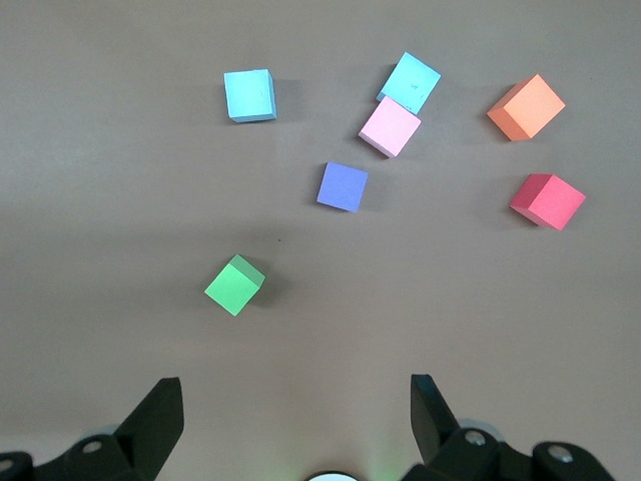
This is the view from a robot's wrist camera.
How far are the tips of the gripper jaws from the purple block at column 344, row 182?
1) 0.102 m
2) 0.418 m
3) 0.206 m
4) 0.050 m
2)

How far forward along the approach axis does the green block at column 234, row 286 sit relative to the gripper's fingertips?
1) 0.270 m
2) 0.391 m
2)

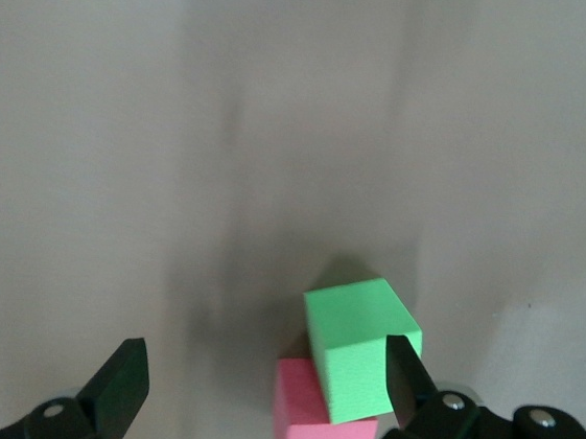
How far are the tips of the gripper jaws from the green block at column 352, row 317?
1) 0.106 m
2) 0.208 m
1)

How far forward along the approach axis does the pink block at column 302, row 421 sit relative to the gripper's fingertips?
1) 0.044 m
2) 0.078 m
2)

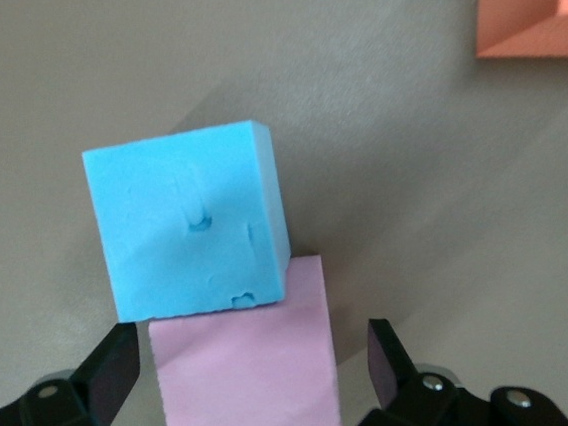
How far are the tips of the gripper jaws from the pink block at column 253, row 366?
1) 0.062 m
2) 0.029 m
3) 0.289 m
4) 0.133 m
2)

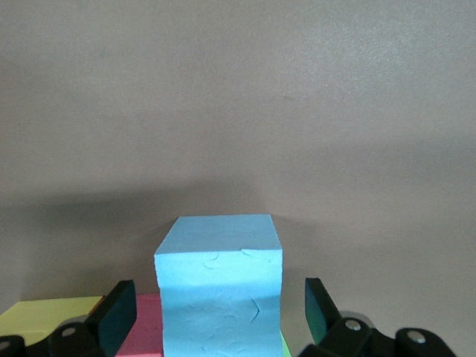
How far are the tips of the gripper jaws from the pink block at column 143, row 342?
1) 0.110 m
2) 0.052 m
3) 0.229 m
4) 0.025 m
2)

